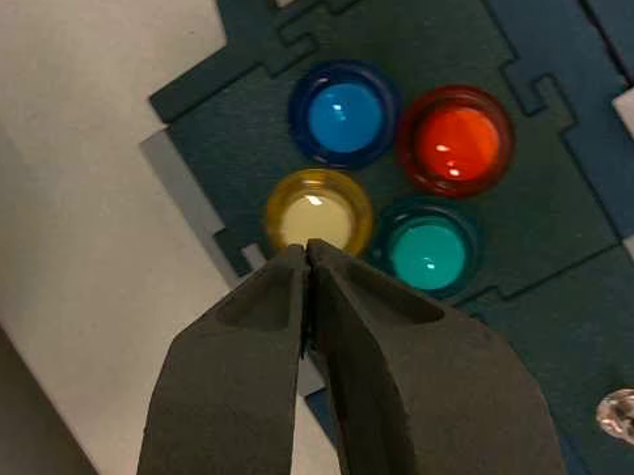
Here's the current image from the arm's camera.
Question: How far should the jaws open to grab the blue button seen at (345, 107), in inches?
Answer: Around 0.8 in across.

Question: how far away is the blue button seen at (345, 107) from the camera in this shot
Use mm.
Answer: Close to 159 mm.

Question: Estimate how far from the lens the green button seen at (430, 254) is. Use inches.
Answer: Close to 6.4 in.

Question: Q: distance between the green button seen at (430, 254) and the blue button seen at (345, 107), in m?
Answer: About 0.050 m, straight-line.

